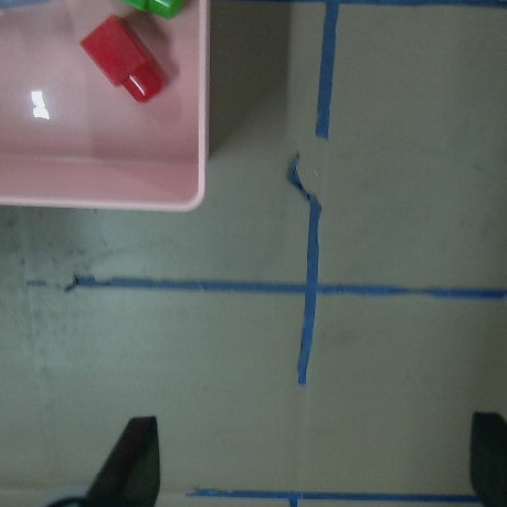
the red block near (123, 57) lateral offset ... 12.0 centimetres left.
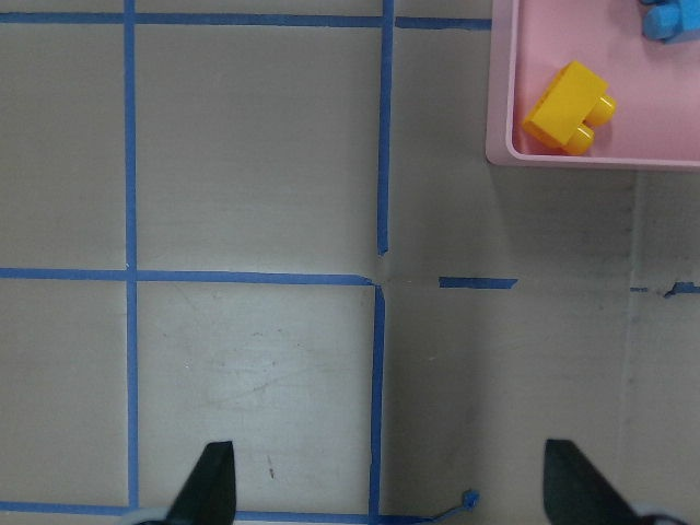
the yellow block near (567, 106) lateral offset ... 17.2 centimetres right.
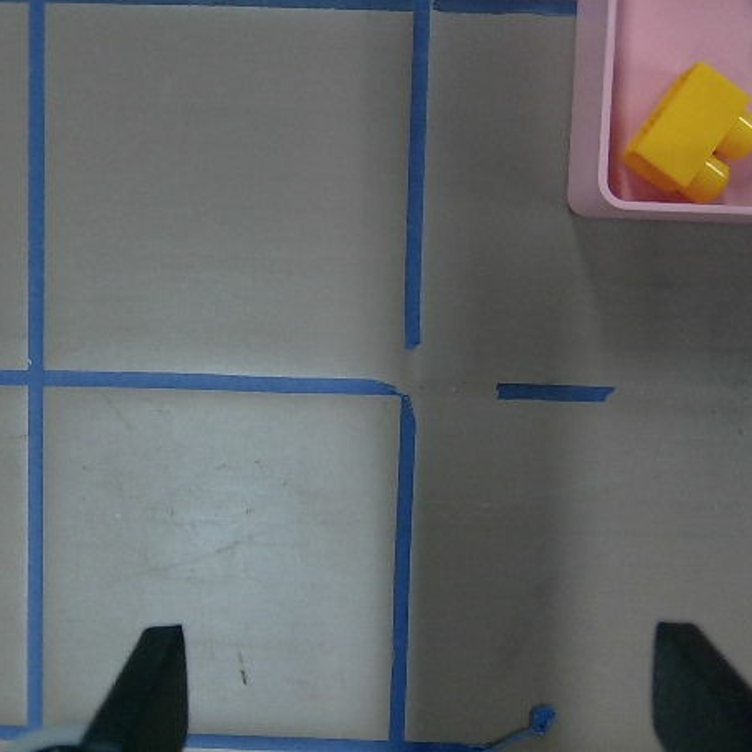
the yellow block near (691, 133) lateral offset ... 17.7 centimetres right.
